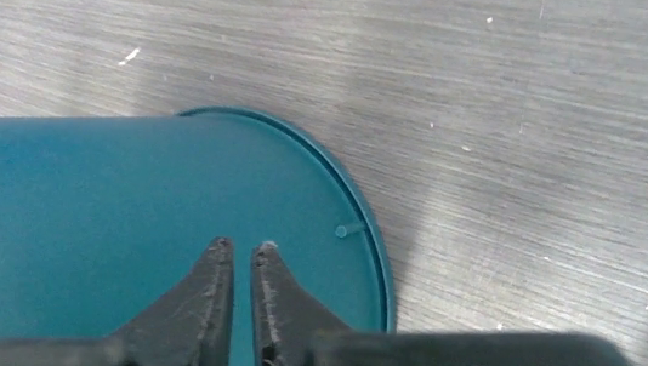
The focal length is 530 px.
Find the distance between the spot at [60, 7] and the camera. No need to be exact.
About 0.42 m.
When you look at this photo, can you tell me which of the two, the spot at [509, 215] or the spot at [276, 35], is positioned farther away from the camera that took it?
The spot at [276, 35].
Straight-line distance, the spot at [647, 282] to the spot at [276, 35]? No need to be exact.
About 0.23 m.
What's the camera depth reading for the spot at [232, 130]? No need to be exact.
About 0.29 m.
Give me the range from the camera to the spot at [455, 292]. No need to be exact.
About 0.29 m.
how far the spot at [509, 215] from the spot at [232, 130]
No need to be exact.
About 0.15 m.
